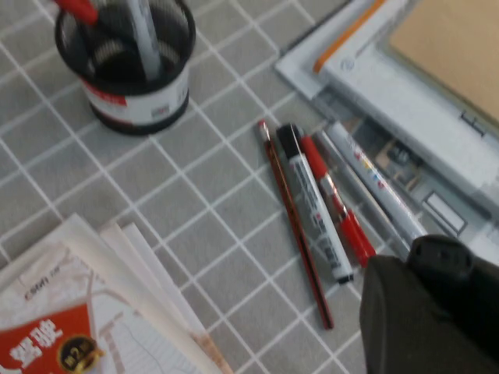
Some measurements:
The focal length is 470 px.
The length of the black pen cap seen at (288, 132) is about 3 cm.
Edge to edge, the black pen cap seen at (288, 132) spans 2 cm.
